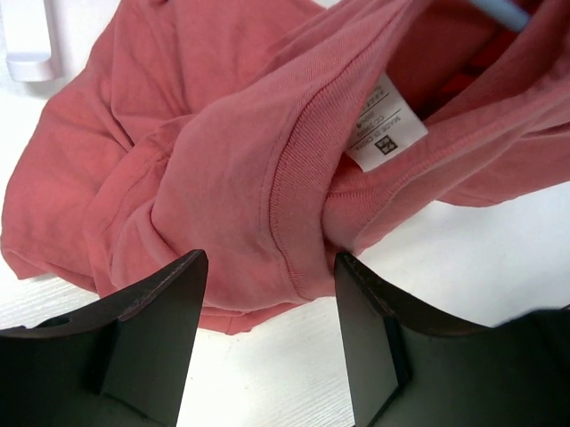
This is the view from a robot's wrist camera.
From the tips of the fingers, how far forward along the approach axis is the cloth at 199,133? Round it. Approximately 5cm.
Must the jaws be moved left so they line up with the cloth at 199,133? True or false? true
